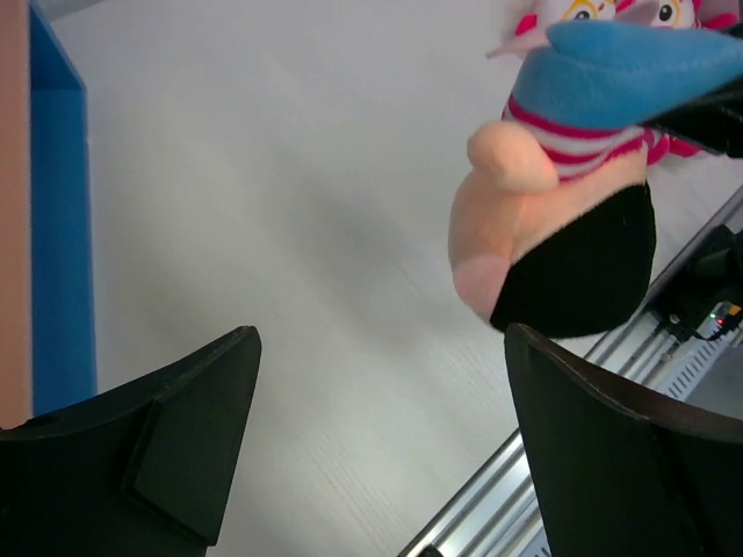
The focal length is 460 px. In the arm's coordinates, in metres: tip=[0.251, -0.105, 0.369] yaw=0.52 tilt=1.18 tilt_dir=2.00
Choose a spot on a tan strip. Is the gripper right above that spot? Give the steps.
Tan strip: at (12, 409)
Going straight down, the gripper lands at: (312, 392)
Gap right in the image ~ -0.209 m
Gap up in the image ~ -0.022 m
Image right, in the arm's axes = (cos(yaw), sin(yaw)) = (cos(0.52), sin(0.52)) = (0.868, 0.497)
Image up, in the arm's axes = (-sin(yaw), cos(yaw)) = (-0.497, 0.868)
Move = gap right * image right + gap up * image up = -0.209 * (0.868, 0.497) + (-0.022) * (-0.497, 0.868) = (-0.170, -0.123) m
New position = tip + move = (0.251, -0.105) + (-0.170, -0.123) = (0.081, -0.228) m
Distance to move = sqrt((-0.170)**2 + (-0.123)**2) = 0.210 m
Lined up (within 0.02 m)? 0.210 >= 0.02, so no
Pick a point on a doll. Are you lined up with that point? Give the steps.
Doll: at (553, 219)
Going straight down, the gripper lands at: (312, 392)
Gap right in the image ~ 0.079 m
Gap up in the image ~ 0.056 m
Image right, in the arm's axes = (cos(yaw), sin(yaw)) = (cos(0.52), sin(0.52)) = (0.868, 0.497)
Image up, in the arm's axes = (-sin(yaw), cos(yaw)) = (-0.497, 0.868)
Move = gap right * image right + gap up * image up = 0.079 * (0.868, 0.497) + 0.056 * (-0.497, 0.868) = (0.041, 0.088) m
New position = tip + move = (0.251, -0.105) + (0.041, 0.088) = (0.292, -0.017) m
Distance to move = sqrt(0.041**2 + 0.088**2) = 0.097 m
Lined up (within 0.02 m)? 0.097 >= 0.02, so no
